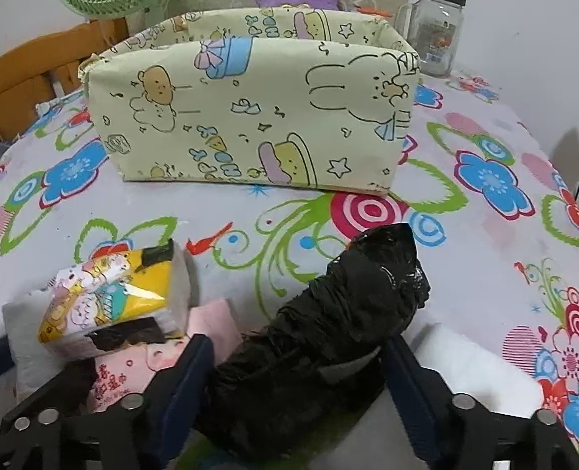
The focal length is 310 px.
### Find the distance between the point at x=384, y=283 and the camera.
4.3 inches

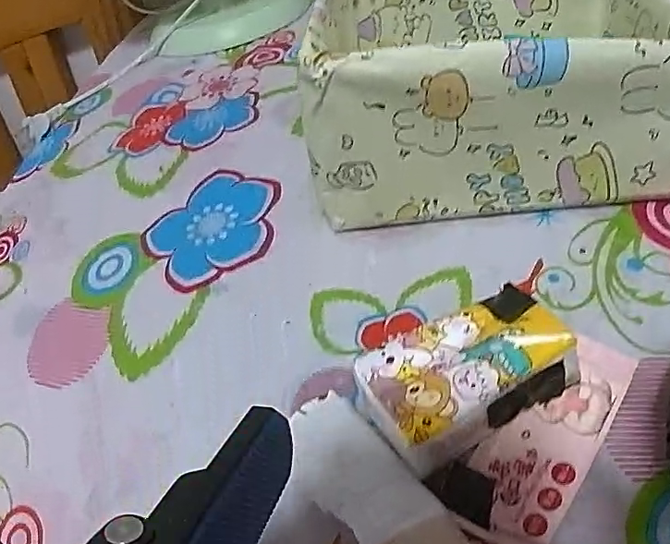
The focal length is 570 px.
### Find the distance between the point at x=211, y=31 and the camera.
20.0 inches

